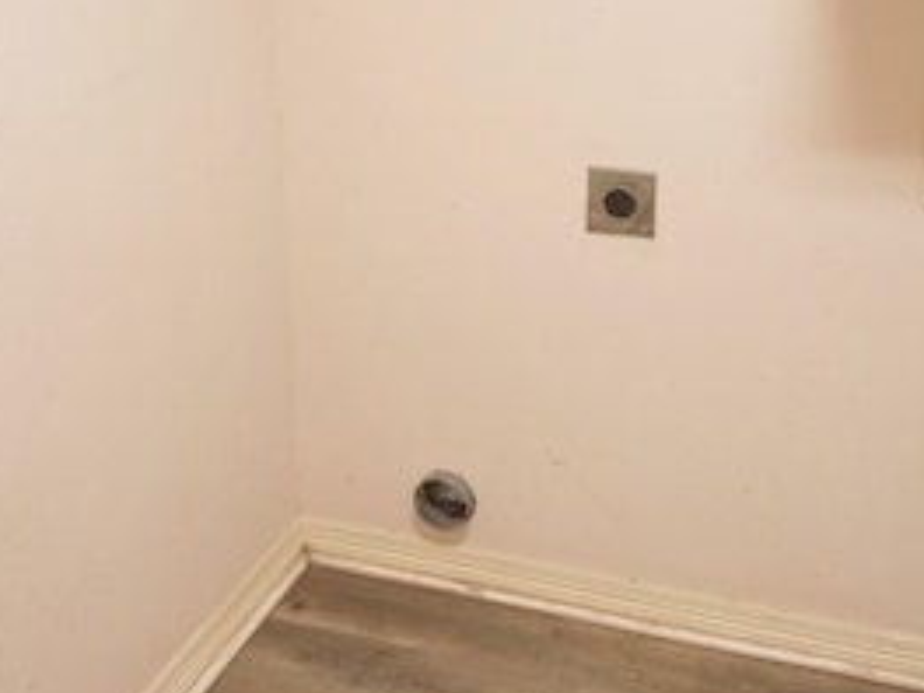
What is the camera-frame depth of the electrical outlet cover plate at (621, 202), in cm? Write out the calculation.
Edges: (622, 169), (622, 236)
Actual size across the view: about 11.2 cm
Apparent size = 236 - 169 = 67 px
Focal length: about 1490 px
Distance from the camera = focal length * actual size / apparent size = 1490 * 11.2 / 67 = 249.1 cm
